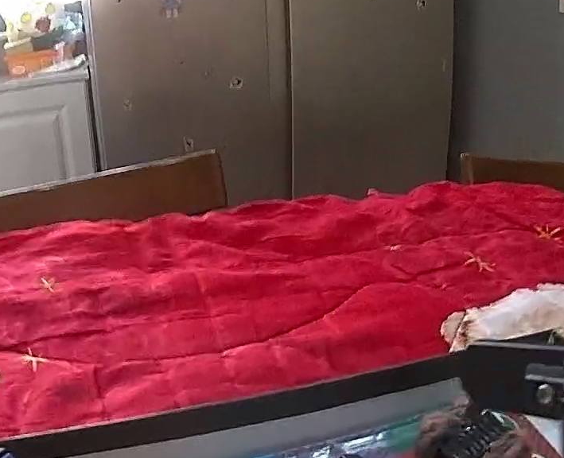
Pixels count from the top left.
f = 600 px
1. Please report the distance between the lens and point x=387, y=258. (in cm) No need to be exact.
48 cm.
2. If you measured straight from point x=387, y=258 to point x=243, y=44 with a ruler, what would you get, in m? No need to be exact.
0.97 m.
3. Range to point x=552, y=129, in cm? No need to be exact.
129 cm.
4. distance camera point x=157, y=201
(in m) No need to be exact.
0.69 m.
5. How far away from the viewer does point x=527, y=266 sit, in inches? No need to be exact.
19 in.
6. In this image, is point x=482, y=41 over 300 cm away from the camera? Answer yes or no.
No.
